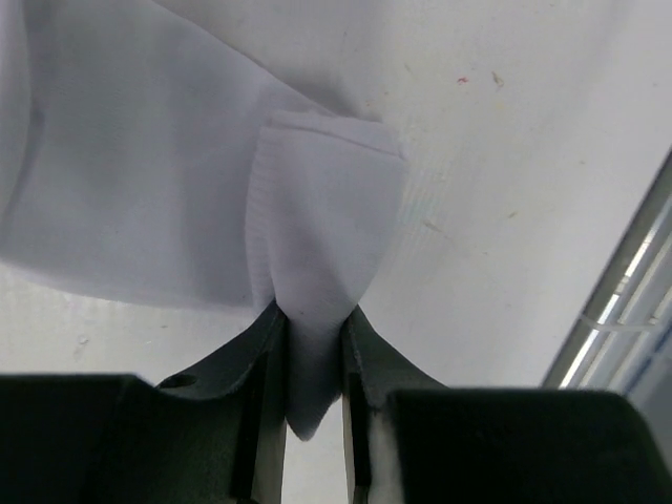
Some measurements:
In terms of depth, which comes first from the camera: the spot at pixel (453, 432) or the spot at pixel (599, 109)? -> the spot at pixel (453, 432)
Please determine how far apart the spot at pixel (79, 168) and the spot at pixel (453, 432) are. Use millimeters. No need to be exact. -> 128 millimetres
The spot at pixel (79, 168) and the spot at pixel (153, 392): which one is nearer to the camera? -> the spot at pixel (153, 392)
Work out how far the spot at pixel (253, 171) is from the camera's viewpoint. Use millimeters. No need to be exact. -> 135 millimetres
